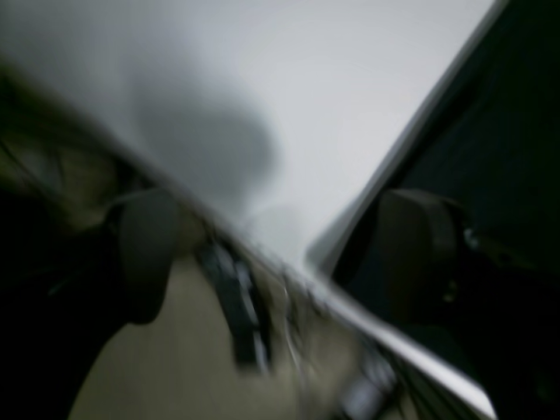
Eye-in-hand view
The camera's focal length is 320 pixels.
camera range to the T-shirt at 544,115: 0.176 m
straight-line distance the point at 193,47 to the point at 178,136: 0.054 m
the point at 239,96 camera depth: 0.188 m
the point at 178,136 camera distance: 0.191 m
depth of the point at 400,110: 0.180 m
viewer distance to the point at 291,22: 0.185 m
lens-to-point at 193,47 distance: 0.190 m
